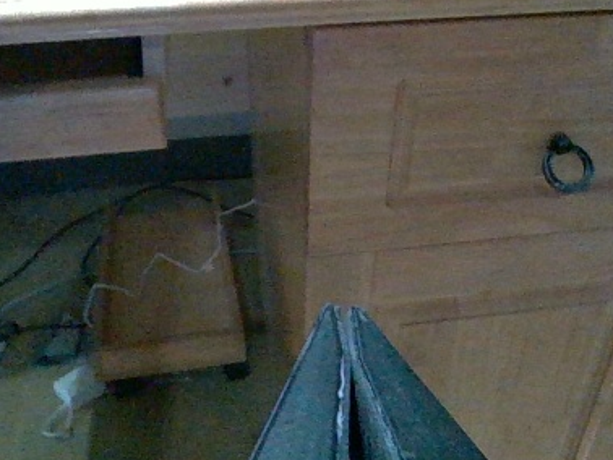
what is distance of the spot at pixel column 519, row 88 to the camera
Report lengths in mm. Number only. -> 482
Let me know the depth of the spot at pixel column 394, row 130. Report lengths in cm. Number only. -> 48.4
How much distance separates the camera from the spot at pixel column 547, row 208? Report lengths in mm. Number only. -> 558
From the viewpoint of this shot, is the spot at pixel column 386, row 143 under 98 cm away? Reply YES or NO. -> YES
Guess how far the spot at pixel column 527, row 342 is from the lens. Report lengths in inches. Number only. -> 26.1
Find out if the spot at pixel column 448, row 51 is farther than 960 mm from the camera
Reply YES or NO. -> NO
